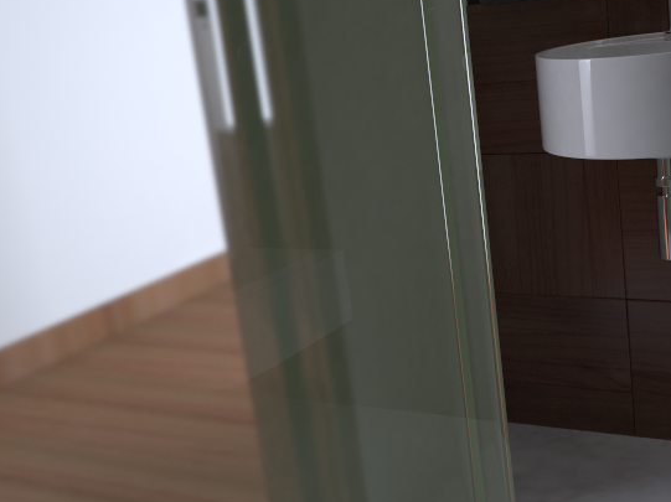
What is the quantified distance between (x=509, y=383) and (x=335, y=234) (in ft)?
6.52

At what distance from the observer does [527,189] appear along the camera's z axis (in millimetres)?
2353

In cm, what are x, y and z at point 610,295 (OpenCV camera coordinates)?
(59, 10, 231)

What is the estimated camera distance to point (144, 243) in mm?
470

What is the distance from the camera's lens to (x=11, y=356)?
0.41 metres

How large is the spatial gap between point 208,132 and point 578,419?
6.80 feet

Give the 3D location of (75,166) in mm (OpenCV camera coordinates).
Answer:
(-102, -33, 437)

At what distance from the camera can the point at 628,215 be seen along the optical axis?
224 centimetres

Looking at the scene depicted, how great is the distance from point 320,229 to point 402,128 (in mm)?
103

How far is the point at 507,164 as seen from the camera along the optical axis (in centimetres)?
236

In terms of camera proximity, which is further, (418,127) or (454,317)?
(454,317)

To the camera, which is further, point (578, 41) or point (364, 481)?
point (578, 41)

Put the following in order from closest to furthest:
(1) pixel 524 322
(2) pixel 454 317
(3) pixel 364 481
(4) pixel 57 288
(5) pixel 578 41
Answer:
(4) pixel 57 288 < (3) pixel 364 481 < (2) pixel 454 317 < (5) pixel 578 41 < (1) pixel 524 322

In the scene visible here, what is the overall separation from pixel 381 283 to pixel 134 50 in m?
0.23

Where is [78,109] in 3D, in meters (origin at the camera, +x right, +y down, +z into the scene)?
(-0.10, -0.06, 0.44)

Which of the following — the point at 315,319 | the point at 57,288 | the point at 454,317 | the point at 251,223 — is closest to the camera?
the point at 57,288

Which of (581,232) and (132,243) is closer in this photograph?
(132,243)

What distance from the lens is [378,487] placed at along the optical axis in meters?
0.63

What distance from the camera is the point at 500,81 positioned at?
2.32 metres

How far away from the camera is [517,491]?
2.21 metres

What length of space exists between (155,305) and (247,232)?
7 centimetres

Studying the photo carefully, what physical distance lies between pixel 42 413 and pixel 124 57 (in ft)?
0.48

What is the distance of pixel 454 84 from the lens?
0.70m
